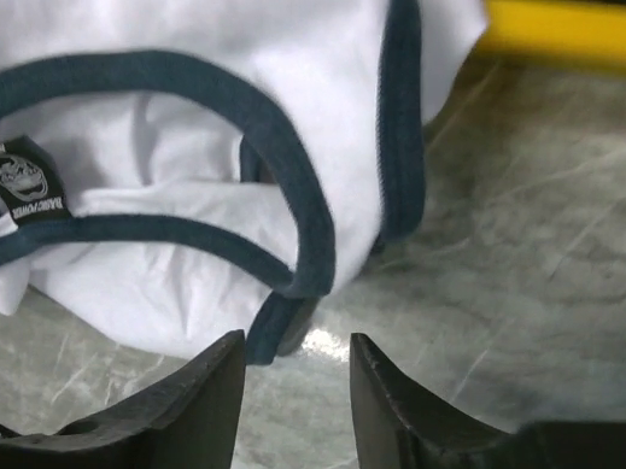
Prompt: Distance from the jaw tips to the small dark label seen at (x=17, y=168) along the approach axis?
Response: 3.7 in more.

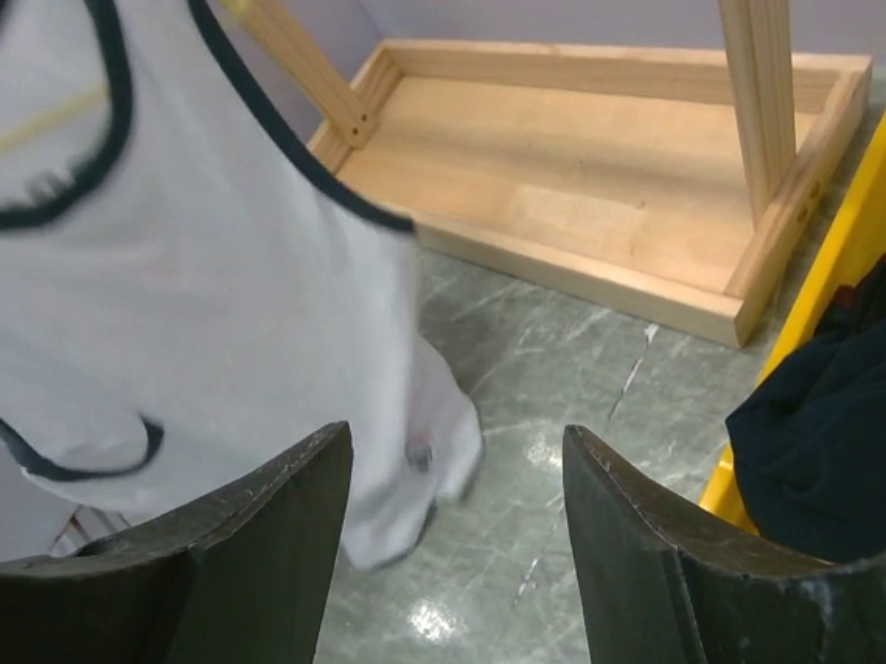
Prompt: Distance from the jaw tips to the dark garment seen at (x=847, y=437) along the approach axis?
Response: 3.6 in more.

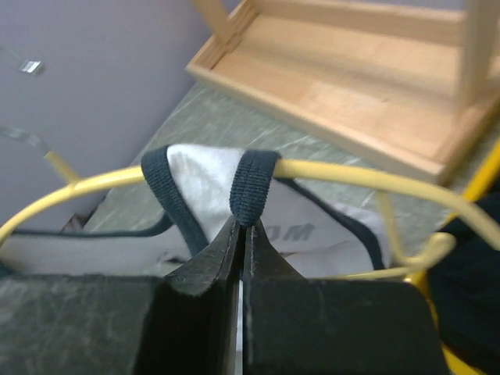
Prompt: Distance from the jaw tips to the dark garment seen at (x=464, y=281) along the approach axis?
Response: 0.9 in more.

